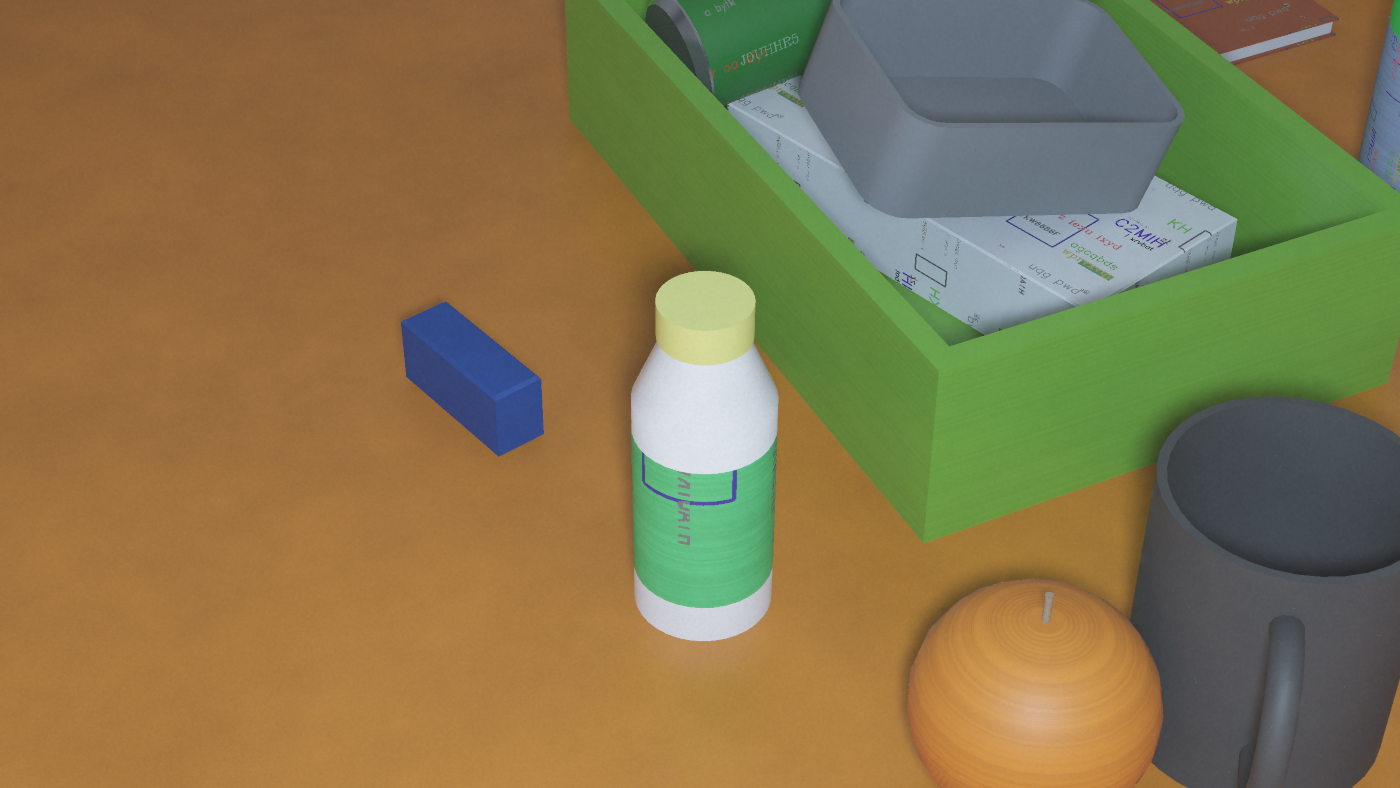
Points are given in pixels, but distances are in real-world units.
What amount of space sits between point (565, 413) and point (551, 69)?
24.2 centimetres

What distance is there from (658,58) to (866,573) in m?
0.23

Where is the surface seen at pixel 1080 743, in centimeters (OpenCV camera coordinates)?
(10.6, 9.8, 63.7)

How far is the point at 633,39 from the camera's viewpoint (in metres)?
0.89

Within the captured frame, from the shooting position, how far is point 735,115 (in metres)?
0.92

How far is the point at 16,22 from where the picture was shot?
104.7cm

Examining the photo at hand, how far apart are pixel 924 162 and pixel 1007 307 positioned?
0.252 feet

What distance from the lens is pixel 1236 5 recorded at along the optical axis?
3.432ft

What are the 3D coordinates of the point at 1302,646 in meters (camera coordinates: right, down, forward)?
(0.166, 0.069, 0.627)

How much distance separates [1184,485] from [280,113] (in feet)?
1.52

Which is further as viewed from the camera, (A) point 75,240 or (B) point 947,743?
(A) point 75,240

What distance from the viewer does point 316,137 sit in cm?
97.3

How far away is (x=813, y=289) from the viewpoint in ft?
2.63

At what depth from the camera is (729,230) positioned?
0.86 m

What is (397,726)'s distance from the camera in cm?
71.1

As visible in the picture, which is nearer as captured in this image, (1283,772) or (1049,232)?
(1283,772)

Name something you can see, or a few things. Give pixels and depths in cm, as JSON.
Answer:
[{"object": "tray", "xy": [988, 85], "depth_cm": 89.1}, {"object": "bottle", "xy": [704, 463], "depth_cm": 69.2}]

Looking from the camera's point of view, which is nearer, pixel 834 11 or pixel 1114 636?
pixel 1114 636
